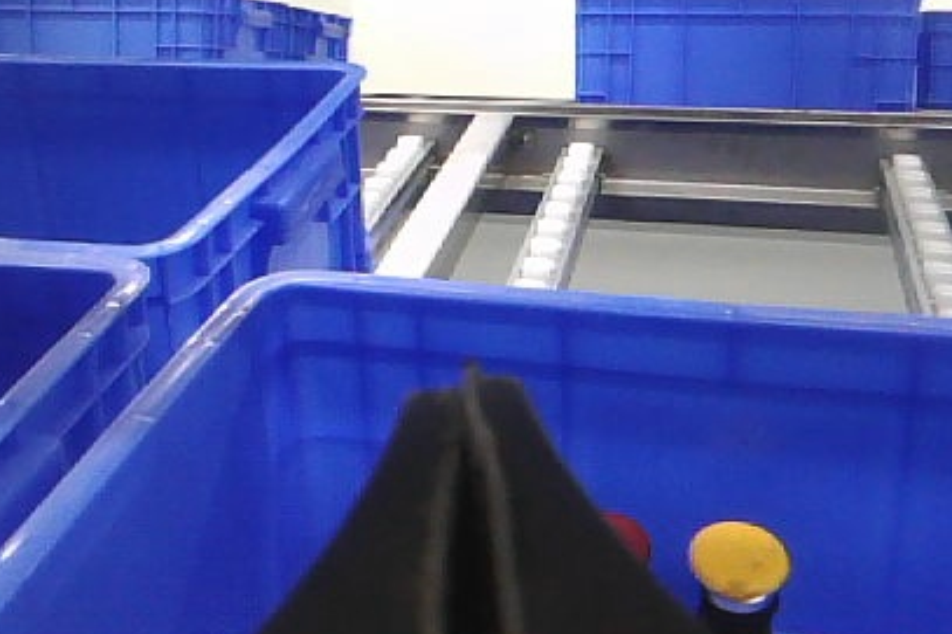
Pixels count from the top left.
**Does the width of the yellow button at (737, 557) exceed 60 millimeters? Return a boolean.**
False

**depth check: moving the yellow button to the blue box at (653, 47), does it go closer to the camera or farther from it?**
farther

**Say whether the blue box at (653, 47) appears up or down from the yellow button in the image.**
up

